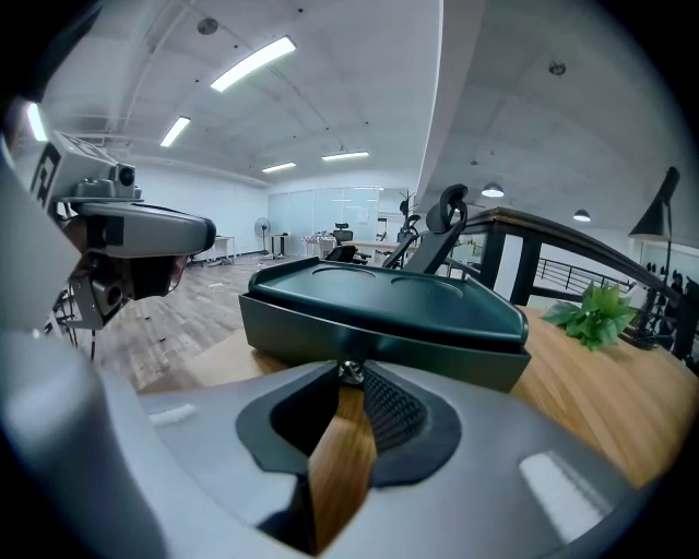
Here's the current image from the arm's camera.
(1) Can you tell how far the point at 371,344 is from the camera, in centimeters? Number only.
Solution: 11.8
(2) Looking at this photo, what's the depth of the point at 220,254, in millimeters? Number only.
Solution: 4469
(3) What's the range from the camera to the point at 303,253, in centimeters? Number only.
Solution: 571.7
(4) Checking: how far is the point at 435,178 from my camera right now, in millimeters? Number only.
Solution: 4854
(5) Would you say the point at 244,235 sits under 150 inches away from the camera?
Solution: No.
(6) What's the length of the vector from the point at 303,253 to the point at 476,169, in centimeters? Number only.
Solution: 629.9
